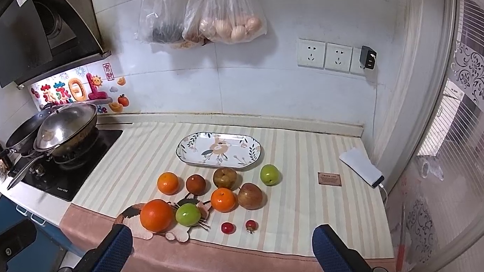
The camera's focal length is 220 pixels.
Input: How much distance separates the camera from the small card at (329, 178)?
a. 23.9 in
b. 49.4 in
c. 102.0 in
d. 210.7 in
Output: a
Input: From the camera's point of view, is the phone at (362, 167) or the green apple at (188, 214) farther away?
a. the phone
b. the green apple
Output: a
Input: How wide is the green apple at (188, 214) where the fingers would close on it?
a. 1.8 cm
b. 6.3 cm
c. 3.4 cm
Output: b
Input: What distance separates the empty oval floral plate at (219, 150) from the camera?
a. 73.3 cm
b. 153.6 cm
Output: a
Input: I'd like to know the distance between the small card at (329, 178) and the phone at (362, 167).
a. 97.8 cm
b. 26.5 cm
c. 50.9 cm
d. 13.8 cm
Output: d
